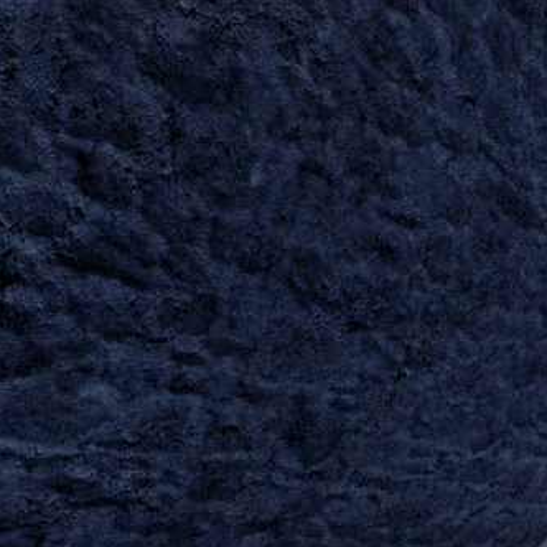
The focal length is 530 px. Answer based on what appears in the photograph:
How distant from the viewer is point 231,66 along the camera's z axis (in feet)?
6.16

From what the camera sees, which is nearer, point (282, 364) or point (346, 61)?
point (346, 61)

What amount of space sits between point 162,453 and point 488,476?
2373 mm

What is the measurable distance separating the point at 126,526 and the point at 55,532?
28 cm

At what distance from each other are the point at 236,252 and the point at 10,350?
34.2 inches

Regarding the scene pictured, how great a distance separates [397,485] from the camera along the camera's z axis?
9.67 feet

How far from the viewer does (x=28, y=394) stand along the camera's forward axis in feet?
5.80

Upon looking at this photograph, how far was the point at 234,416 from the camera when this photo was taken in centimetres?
224

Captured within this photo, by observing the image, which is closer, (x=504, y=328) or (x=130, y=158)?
(x=130, y=158)

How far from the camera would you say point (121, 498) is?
205 cm

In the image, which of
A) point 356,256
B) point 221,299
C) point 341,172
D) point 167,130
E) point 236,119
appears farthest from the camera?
point 356,256

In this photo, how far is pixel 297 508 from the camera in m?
2.59

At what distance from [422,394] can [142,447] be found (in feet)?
5.11

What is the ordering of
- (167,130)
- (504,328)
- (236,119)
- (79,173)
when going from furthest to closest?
1. (504,328)
2. (236,119)
3. (167,130)
4. (79,173)

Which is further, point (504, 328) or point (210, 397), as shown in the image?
point (504, 328)

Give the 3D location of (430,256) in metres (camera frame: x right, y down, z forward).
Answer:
(0.77, -0.07, 2.61)

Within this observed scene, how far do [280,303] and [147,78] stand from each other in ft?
3.27

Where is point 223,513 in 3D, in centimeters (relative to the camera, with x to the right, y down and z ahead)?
(-23, 111, 235)

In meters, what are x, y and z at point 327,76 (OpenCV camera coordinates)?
(0.20, -0.74, 2.08)

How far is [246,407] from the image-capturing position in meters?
2.26

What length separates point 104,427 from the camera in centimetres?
194

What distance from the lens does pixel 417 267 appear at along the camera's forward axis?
259 cm

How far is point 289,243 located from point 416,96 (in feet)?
2.76
